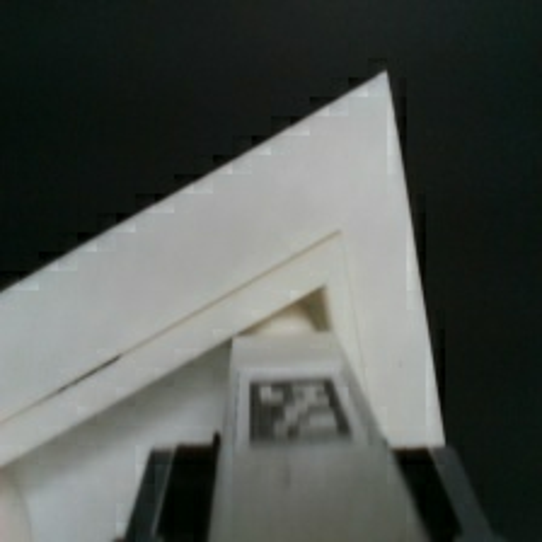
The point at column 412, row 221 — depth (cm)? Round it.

Around 14 cm.

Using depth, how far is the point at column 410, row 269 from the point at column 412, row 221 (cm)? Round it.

About 3 cm.

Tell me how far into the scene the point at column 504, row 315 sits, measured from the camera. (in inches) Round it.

The depth is 6 in.

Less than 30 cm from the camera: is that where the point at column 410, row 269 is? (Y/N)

Y

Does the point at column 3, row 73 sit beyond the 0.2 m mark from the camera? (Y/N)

N

